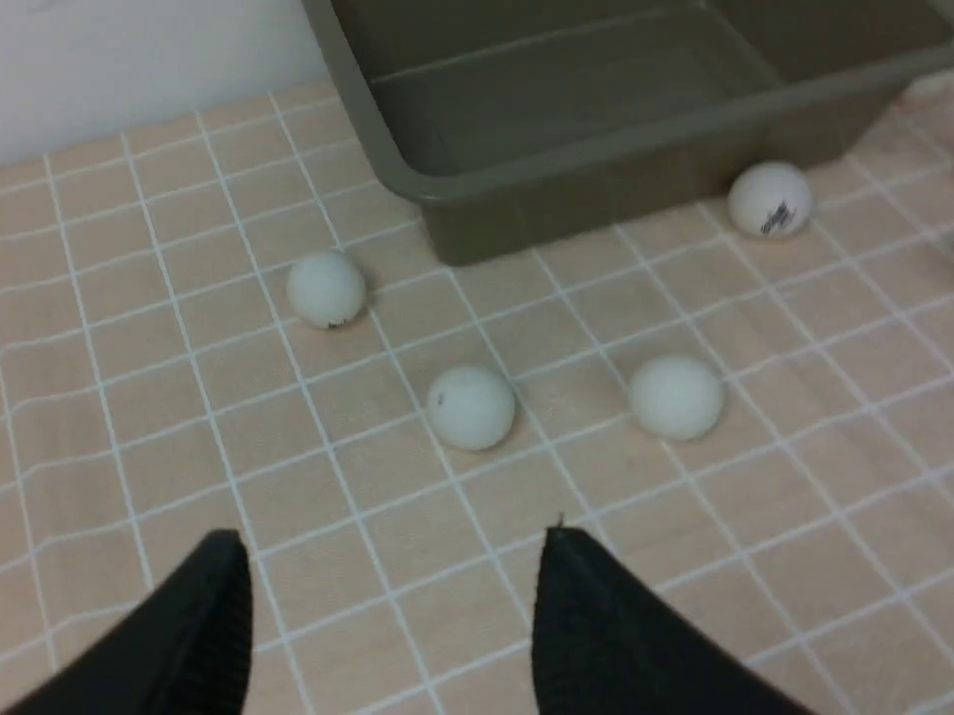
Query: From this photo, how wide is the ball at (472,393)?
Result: 40mm
